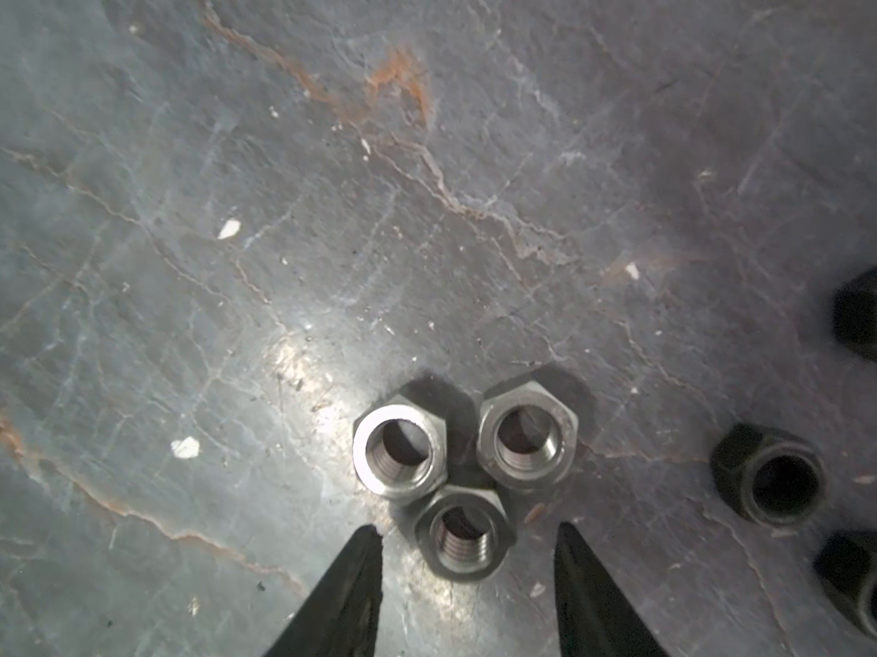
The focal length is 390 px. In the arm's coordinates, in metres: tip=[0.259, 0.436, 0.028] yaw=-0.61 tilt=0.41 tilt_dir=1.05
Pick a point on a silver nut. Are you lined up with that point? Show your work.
Silver nut: pixel (529, 427)
Going straight down, the gripper lands at: (471, 532)
Offset right in the picture ≈ 0.015 m
Offset up in the picture ≈ 0.028 m
Picture right, in the arm's axes = (cos(yaw), sin(yaw)) = (cos(-0.61), sin(-0.61)) = (0.820, -0.573)
Picture up, in the arm's axes = (-sin(yaw), cos(yaw)) = (0.573, 0.820)
Move = offset right × picture right + offset up × picture up = 0.015 × (0.820, -0.573) + 0.028 × (0.573, 0.820) = (0.028, 0.014) m
Target = tip + move = (0.259, 0.436) + (0.028, 0.014) = (0.287, 0.450) m
Length of the move = √(0.028² + 0.014²) = 0.031 m
Lined up (within 0.02 m)? 0.031 ≥ 0.02, so no
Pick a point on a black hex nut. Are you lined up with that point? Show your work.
Black hex nut: pixel (768, 468)
Going straight down, the gripper lands at: (471, 532)
Offset right in the picture ≈ 0.075 m
Offset up in the picture ≈ 0.021 m
Picture right, in the arm's axes = (cos(yaw), sin(yaw)) = (cos(-0.61), sin(-0.61)) = (0.820, -0.573)
Picture up, in the arm's axes = (-sin(yaw), cos(yaw)) = (0.573, 0.820)
Move = offset right × picture right + offset up × picture up = 0.075 × (0.820, -0.573) + 0.021 × (0.573, 0.820) = (0.074, -0.026) m
Target = tip + move = (0.259, 0.436) + (0.074, -0.026) = (0.333, 0.410) m
Length of the move = √(0.074² + (-0.026)²) = 0.078 m
Lined up (within 0.02 m)? 0.078 ≥ 0.02, so no
